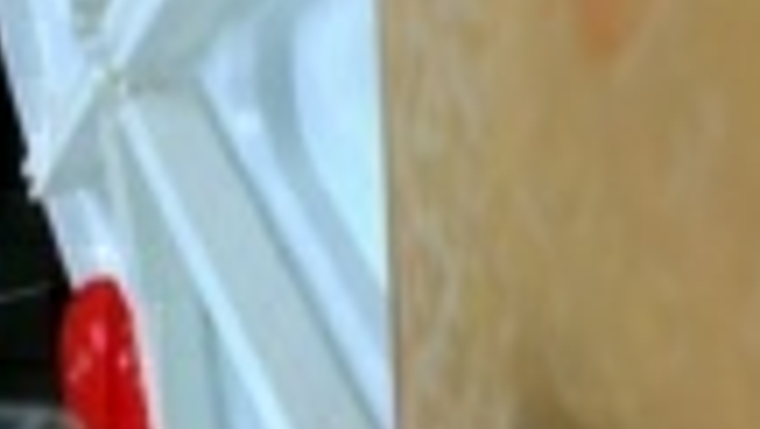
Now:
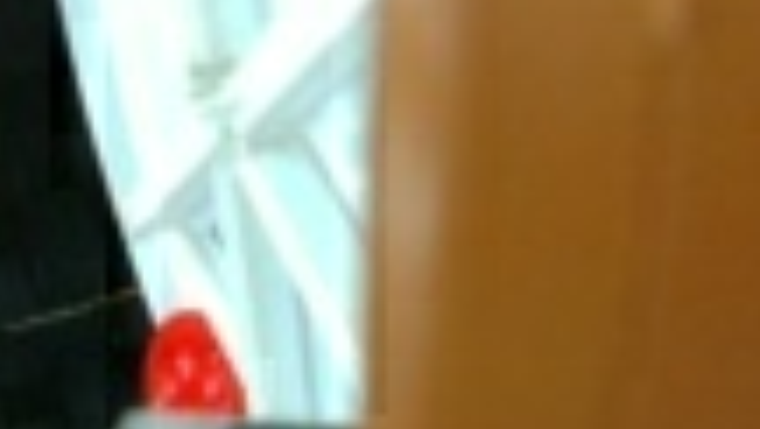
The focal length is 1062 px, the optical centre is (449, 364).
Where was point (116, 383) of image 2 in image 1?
hidden
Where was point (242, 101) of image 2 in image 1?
[119, 35]
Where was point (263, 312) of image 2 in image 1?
[156, 273]
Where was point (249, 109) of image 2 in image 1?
[126, 42]
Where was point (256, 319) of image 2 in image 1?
[149, 280]
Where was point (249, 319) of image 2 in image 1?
[142, 280]
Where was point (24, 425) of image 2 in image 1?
out of view
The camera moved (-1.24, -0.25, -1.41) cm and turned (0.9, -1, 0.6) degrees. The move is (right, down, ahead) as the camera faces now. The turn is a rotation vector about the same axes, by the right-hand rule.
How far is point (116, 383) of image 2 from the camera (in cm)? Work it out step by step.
In image 1: hidden, so can't triangulate
Estimated depth ≈ 66.5 cm
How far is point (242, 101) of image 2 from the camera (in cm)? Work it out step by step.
In image 1: (119, 35)
Lens distortion: small
Corrected for the turn = (119, 35) rotated by (-0.9, 1, -0.6) degrees = (137, 58)
Disparity in x = 137 − 242 = -105 px
Pixels from centre = 137 − 449 = -312 px
Depth = (focal length × move right − pixels from centre × move ahead) / disparity = (1062 × (-1.24) − (-312) × (-1.41)) / (-105) = (-1316.88 − 439.92) / (-105) = -1756.8 / (-105) = 16.7 cm
